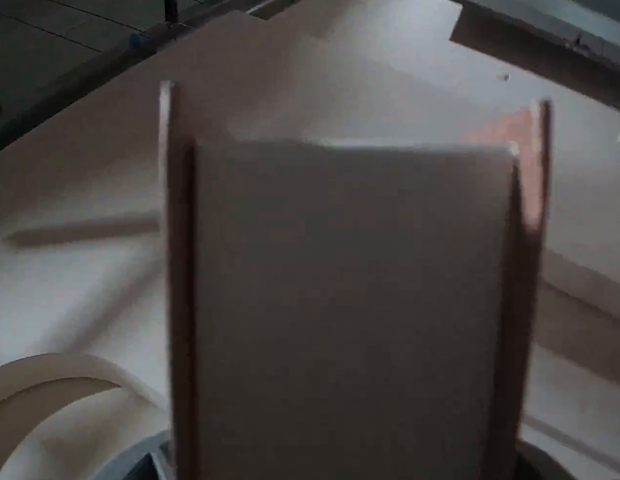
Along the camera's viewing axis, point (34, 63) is 3.71 meters out.
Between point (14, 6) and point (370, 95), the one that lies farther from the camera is point (14, 6).
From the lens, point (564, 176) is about 2.18 meters away.
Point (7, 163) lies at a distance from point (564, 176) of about 2.51 meters.
